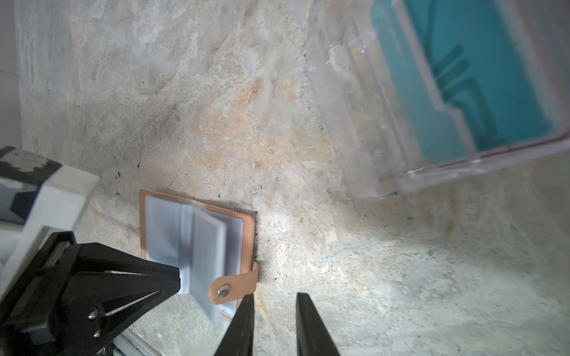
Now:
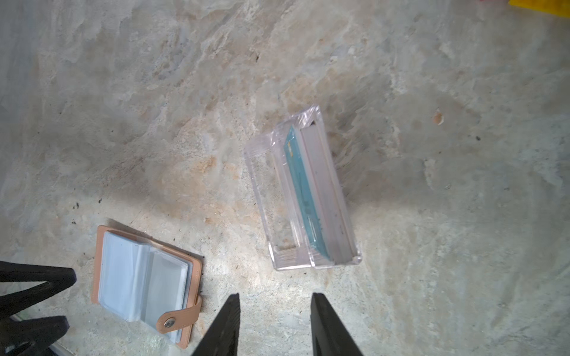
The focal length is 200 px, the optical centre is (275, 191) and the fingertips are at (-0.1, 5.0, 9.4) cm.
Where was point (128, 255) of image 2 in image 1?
[171, 220]
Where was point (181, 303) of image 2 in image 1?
[234, 270]
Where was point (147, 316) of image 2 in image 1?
[196, 289]
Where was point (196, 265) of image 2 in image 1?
[248, 222]
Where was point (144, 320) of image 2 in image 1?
[193, 294]
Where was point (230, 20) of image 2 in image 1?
out of view
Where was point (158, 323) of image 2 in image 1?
[211, 291]
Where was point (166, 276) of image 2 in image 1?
[212, 240]
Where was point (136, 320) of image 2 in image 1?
[186, 294]
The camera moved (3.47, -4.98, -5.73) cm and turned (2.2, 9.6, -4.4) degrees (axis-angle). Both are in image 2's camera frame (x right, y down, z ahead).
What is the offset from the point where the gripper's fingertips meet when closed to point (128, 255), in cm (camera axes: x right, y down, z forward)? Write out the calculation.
In image 1: (171, 220)
Lens distortion: small
With the camera's turn undone = (171, 220) rotated by (-2.2, -9.6, 4.4) degrees = (120, 221)
Shift in y = 221 - 255 = -34 px
Pixels from centre = 221 - 191 = 30 px
Depth = (focal length * move down - pixels from centre * move ahead) / shift = (200 * (-4.98) - 30 * (-5.73)) / (-34) = (-996 - (-171.9)) / (-34) = -824.1 / (-34) = 24.2 cm
Right of the camera: about -17.7 cm
Down from the camera: about 7.1 cm
Offset = (right, down, depth) - fingertips = (-17.7, 7.1, 24.2) - (-0.1, 5.0, 9.4) = (-17.6, 2.1, 14.8) cm
Between the fingers? no
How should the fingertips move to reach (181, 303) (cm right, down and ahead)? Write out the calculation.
In image 1: (234, 270)
Lens distortion: small, but non-square pixels can throw off triangulation
Depth: about 23.4 cm
Right of the camera: about -10.9 cm
Down from the camera: about 12.1 cm
Offset = (right, down, depth) - fingertips = (-10.9, 12.1, 23.4) - (-0.1, 5.0, 9.4) = (-10.8, 7.1, 14.0) cm
Between the fingers? no
